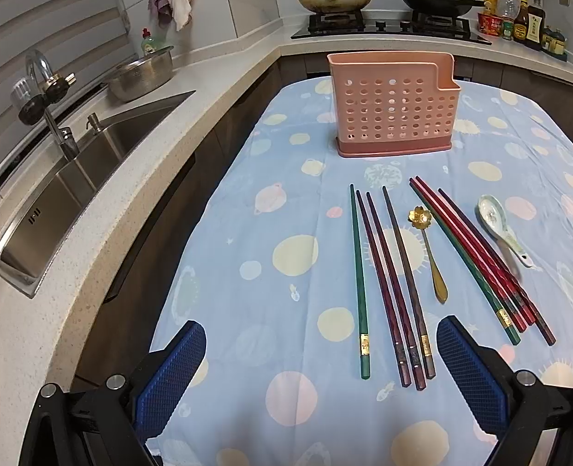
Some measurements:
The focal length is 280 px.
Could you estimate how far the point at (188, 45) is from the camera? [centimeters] approx. 86.2 centimeters
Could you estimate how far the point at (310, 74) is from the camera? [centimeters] approx. 88.7 centimeters
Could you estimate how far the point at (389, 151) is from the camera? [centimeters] approx. 38.8 centimeters
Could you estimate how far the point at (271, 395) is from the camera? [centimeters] approx. 21.3 centimeters
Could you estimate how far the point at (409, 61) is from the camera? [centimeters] approx. 32.9 centimeters
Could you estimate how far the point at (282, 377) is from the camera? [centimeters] approx. 22.3 centimeters
